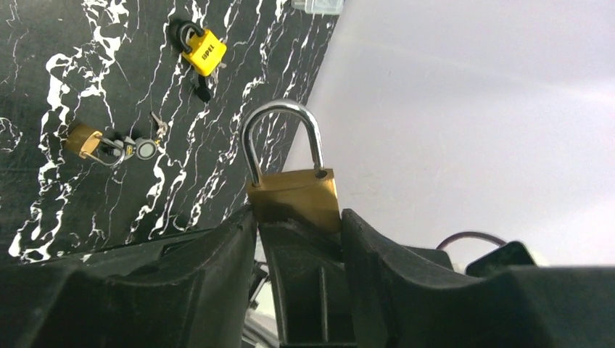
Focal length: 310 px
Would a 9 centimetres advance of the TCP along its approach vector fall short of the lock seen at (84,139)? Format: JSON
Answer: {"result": true}
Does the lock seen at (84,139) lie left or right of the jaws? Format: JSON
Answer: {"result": "left"}
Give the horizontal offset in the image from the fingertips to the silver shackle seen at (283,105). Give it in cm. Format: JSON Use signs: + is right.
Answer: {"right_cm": -0.6}
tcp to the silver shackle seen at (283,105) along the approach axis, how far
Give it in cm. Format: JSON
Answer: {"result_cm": 2.8}
